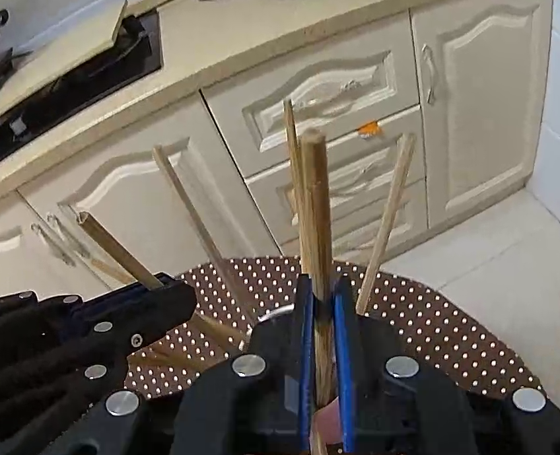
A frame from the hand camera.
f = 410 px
[INFO] closest to lens, the spot at pixel <450, 69> or the spot at pixel <372, 323>: the spot at pixel <372, 323>
[INFO] closest to lens, the spot at pixel <117, 312> or the spot at pixel <124, 212>: the spot at pixel <117, 312>
[INFO] closest to lens, the spot at pixel <170, 239> or the spot at pixel <191, 162>: the spot at pixel <191, 162>
[INFO] the spot at pixel <259, 372> observed depth: 8.1 centimeters
[INFO] 3D dist the spot at pixel <450, 69> to the spot at pixel <124, 212>: 72.2 centimeters
